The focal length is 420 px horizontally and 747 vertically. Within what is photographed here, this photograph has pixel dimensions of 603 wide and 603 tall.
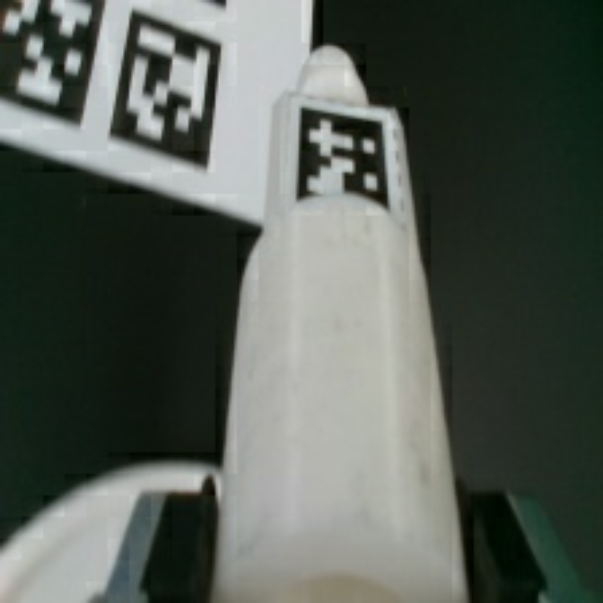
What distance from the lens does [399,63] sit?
0.854 ft

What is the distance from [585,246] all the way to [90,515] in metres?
0.282

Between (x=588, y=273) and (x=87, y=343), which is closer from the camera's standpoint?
(x=87, y=343)

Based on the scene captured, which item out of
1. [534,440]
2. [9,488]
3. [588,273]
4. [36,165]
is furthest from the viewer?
[588,273]

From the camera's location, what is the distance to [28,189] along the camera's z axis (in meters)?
0.192

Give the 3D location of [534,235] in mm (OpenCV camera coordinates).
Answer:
(137, -21, 256)

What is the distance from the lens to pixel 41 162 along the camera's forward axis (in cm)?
19.5

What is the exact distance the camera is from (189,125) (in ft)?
0.711

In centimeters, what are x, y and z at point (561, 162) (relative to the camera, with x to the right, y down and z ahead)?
(16.5, -4.9, 27.6)

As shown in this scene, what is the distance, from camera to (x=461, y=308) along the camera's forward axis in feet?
0.765

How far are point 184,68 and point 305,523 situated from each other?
0.192m

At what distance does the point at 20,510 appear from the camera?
16.6cm

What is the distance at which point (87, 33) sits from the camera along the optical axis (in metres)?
0.214

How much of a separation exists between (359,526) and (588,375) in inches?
9.36

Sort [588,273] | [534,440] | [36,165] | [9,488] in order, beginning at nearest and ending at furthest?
[9,488] → [36,165] → [534,440] → [588,273]

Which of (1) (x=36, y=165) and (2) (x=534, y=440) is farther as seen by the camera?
(2) (x=534, y=440)

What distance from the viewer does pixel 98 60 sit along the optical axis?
8.35 inches

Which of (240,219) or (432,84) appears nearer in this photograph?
(240,219)

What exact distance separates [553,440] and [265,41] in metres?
0.199

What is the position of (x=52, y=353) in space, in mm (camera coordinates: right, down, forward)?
(-107, 14, 180)

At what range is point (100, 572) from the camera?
166mm

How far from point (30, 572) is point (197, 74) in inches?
5.80
